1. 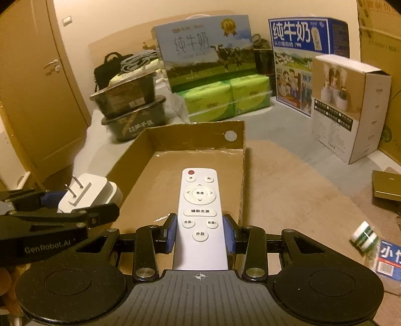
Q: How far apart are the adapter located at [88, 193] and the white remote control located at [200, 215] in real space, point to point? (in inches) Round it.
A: 5 inches.
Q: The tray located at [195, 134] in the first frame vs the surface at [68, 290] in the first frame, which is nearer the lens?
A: The surface at [68, 290] in the first frame.
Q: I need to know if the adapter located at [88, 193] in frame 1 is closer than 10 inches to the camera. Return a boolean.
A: True
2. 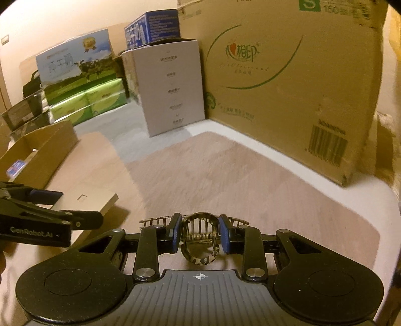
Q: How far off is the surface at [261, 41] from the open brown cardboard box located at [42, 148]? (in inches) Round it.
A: 17 inches.
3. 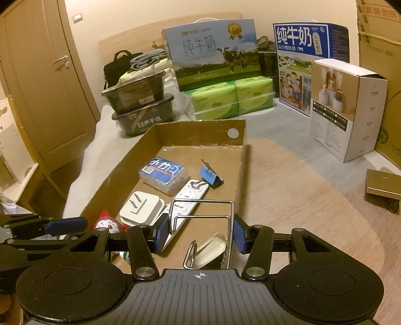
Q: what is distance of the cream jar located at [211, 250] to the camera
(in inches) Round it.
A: 7 inches.
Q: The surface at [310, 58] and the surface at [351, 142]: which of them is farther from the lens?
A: The surface at [310, 58].
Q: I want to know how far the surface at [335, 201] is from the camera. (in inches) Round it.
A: 10 inches.
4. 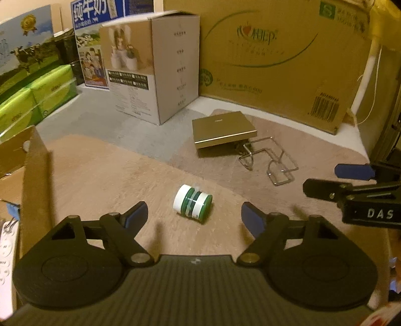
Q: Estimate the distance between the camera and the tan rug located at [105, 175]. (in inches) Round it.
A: 9 inches.
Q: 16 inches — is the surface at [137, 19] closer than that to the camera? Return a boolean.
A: True
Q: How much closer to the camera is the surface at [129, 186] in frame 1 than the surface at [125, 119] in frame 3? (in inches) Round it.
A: 7 inches.
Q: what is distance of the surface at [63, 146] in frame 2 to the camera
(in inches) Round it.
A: 14 inches.
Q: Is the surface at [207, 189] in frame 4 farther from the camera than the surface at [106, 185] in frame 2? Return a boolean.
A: False
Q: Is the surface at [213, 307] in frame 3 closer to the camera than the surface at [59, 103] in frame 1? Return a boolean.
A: True
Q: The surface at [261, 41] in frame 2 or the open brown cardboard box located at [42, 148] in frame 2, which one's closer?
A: The surface at [261, 41] in frame 2.
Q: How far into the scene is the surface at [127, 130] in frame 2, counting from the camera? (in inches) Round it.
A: 16 inches.
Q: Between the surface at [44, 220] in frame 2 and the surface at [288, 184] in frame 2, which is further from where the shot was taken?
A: The surface at [288, 184] in frame 2.
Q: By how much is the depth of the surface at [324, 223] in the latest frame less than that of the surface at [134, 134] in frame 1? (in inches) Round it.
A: 18 inches.
